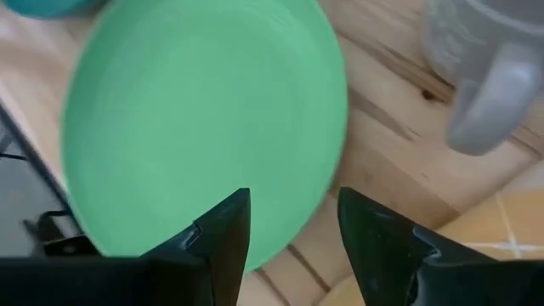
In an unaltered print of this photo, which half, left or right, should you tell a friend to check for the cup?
right
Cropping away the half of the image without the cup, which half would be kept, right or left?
right
